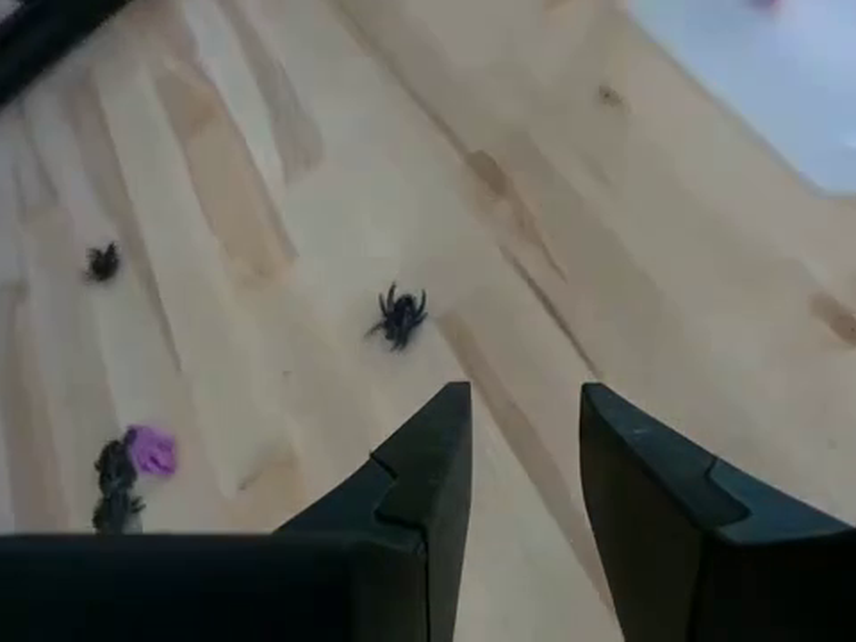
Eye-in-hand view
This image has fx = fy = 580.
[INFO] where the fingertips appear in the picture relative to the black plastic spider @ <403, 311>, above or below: below
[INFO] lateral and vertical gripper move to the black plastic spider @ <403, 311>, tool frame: left: 5 cm, down: 4 cm
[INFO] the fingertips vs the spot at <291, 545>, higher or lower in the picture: higher
